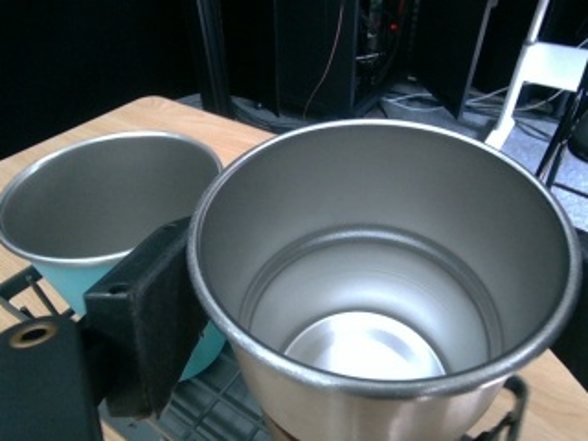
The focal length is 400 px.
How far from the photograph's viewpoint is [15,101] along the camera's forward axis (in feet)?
3.843

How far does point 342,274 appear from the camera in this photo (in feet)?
0.447

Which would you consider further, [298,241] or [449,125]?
[449,125]

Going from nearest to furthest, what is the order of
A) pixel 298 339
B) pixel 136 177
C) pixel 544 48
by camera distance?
pixel 298 339 < pixel 136 177 < pixel 544 48

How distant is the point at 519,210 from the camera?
0.088 metres

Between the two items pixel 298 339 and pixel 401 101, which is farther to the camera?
pixel 401 101

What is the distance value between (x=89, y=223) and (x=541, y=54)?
67.76 inches

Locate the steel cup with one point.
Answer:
(384,267)

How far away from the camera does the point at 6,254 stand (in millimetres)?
370

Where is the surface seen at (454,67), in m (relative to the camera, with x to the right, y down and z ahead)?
(0.644, -0.615, 1.547)

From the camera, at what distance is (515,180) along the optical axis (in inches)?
3.45

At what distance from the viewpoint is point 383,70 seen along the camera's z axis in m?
1.861

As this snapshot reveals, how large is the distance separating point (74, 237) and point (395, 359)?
0.155m

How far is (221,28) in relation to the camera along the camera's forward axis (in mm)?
1457

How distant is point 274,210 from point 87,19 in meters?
1.424

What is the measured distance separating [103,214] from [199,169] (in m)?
0.056

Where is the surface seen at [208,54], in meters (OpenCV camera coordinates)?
(-0.305, -0.601, 1.466)

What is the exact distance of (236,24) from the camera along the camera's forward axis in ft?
5.321

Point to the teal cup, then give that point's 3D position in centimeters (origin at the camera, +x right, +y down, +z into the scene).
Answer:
[101,214], at (-9.5, -0.3, 20.7)
